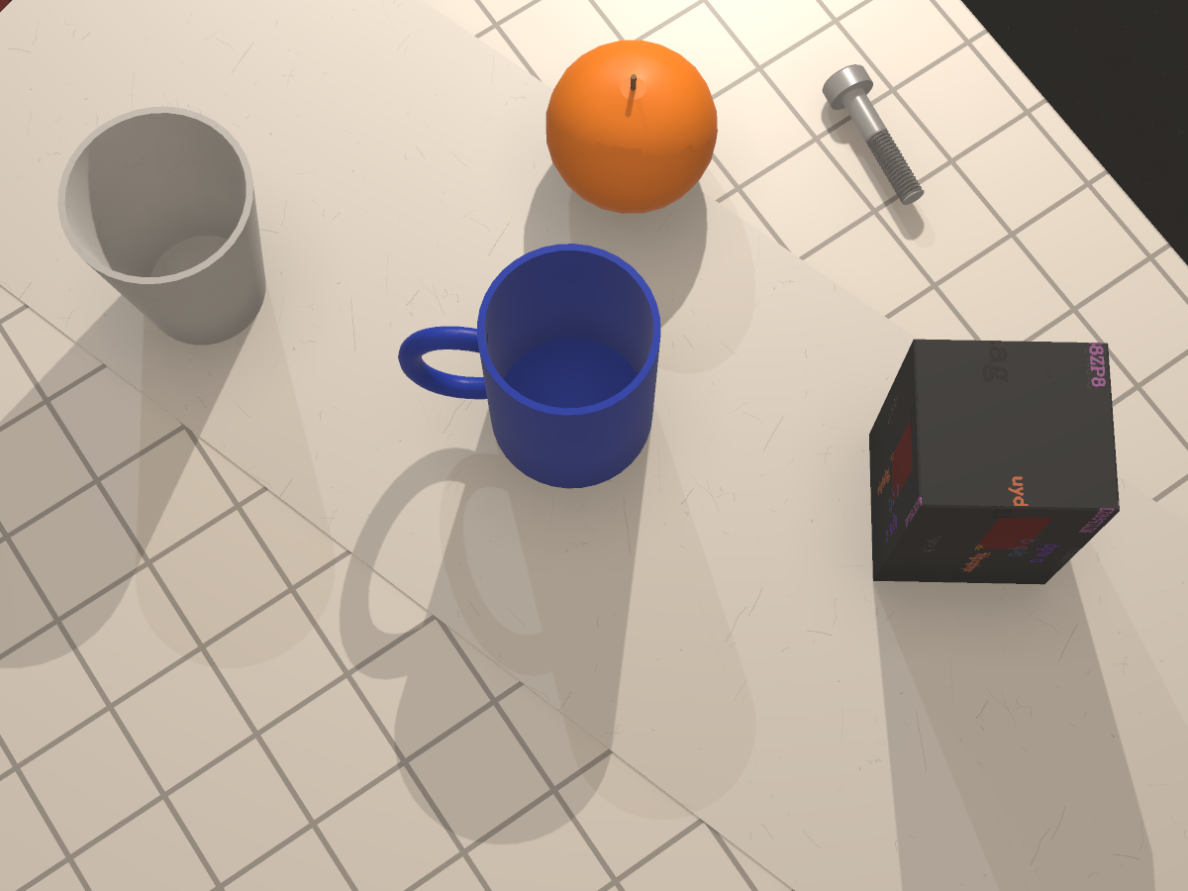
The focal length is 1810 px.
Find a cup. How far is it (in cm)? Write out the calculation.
Position in the image: (168, 221)
Edges: (89, 135), (264, 294)
Span in pixels = sqrt((264 - 89)**2 + (294 - 135)**2) = 236 px
Physical span ~ 10.9 cm
Distance = focal length * physical span / span in pixels = 1810 * 10.9 / 236 = 83.6 cm
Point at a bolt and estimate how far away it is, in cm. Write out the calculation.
Position in the image: (871, 128)
Edges: (838, 71), (915, 200)
Span in pixels = sqrt((915 - 838)**2 + (200 - 71)**2) = 150 px
Physical span ~ 7.3 cm
Distance = focal length * physical span / span in pixels = 1810 * 7.3 / 150 = 88.1 cm
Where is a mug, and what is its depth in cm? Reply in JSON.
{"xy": [558, 357], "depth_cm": 83.9}
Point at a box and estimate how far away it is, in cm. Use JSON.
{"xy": [992, 460], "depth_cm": 69.9}
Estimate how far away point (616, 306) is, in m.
0.788
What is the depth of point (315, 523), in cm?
81.9
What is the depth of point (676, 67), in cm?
81.4
